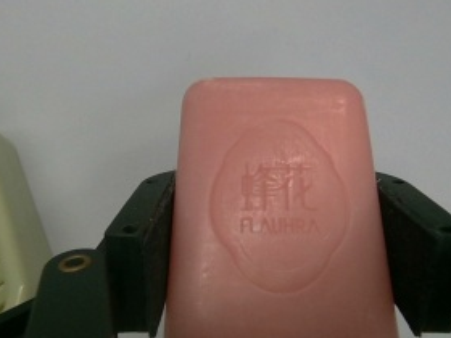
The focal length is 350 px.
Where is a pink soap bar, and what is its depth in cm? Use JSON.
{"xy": [279, 295], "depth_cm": 6.9}
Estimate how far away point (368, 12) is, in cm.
24.8
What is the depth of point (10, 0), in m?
0.241
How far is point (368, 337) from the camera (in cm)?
6.9
